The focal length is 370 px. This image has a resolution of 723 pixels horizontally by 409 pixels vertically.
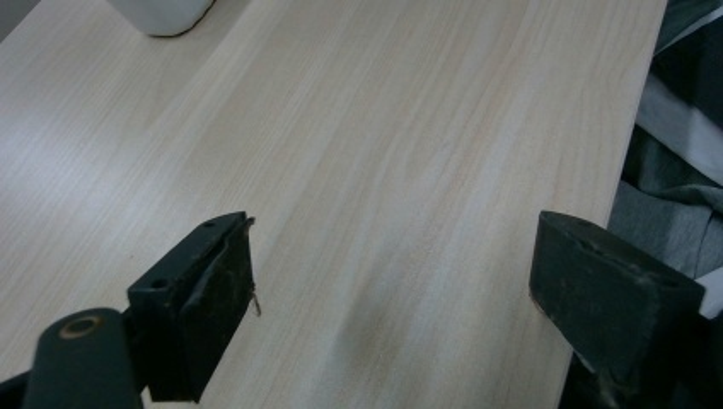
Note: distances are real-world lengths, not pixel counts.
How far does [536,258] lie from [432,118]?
82mm

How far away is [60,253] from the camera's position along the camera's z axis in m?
0.208

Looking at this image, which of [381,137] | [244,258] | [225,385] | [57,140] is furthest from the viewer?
[57,140]

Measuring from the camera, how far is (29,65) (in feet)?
1.146

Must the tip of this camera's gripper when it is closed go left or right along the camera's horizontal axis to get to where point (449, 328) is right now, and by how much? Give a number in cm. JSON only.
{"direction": "right", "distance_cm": 1.9}

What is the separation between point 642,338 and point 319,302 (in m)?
0.100

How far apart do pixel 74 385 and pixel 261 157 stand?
0.467ft

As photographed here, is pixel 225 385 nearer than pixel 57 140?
Yes

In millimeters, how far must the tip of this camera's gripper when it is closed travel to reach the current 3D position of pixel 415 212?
30

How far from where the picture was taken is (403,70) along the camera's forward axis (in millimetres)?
174

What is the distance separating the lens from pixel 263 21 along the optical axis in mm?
236

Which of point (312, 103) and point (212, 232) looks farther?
point (312, 103)

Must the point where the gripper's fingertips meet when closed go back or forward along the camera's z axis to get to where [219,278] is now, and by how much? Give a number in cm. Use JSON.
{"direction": "back", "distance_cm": 3.5}

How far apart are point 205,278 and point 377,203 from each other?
0.279 feet

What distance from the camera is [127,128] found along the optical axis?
239 millimetres

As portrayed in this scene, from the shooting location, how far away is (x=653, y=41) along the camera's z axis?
13.7cm

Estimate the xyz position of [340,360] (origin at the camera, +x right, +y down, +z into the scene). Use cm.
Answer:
(-0.7, 5.4, 12.7)

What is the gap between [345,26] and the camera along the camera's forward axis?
0.204 metres

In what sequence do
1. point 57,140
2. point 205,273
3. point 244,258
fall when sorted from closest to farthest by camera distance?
point 205,273, point 244,258, point 57,140

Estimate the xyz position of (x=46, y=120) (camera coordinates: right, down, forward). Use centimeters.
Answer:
(-24.5, -6.6, 28.5)

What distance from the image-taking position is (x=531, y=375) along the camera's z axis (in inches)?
4.18

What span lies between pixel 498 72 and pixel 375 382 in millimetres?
130

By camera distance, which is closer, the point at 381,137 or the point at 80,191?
the point at 381,137

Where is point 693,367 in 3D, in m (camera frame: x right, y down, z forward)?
(0.055, 0.027, 0.061)

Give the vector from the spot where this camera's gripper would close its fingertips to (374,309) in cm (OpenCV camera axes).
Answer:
(-0.5, 2.9, 1.7)

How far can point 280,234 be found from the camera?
0.159 m

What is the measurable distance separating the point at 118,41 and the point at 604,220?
1.186 feet
